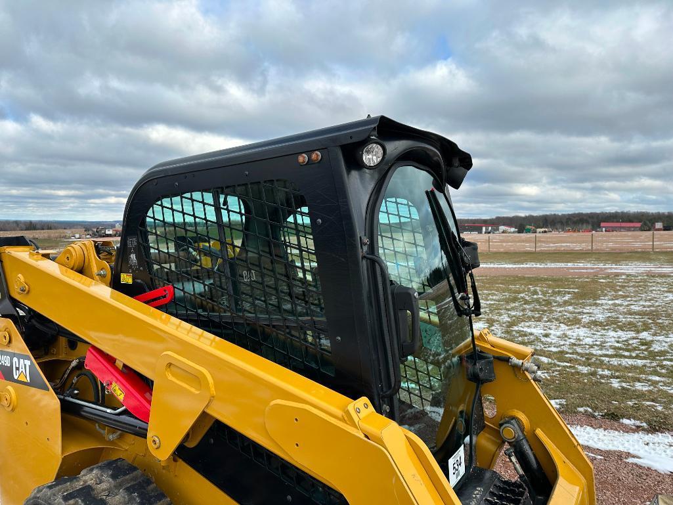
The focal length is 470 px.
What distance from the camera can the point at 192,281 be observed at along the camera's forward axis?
7.94 feet

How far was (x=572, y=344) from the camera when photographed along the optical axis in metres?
7.75

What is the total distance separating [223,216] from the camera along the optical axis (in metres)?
2.24

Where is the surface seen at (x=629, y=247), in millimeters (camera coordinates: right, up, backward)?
(18675, 293, -29750)

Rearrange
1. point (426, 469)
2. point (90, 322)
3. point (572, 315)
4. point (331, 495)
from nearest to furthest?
point (426, 469)
point (331, 495)
point (90, 322)
point (572, 315)

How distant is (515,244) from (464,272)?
39.0 metres

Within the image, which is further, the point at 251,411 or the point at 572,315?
the point at 572,315

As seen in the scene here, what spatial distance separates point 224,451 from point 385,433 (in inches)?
38.7

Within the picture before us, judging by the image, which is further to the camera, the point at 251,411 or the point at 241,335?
the point at 241,335

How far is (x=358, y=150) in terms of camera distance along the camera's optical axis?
185cm

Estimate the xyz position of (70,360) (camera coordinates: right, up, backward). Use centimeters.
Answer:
(-178, -72, -312)

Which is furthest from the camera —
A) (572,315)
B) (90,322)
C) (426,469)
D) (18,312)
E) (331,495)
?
(572,315)

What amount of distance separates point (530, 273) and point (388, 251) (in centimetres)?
1727

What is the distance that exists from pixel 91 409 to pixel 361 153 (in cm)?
209

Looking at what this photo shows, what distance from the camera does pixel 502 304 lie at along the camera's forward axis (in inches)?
452

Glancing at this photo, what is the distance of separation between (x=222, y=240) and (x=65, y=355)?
5.66 ft

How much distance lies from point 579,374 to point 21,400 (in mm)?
6226

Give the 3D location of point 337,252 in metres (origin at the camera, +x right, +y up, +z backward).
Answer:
(0.00, 0.00, -1.92)

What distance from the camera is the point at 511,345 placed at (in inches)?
128

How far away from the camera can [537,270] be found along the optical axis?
62.4ft

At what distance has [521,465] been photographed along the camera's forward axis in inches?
119

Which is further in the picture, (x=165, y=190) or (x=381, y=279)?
(x=165, y=190)

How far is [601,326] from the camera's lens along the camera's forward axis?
8.96 meters
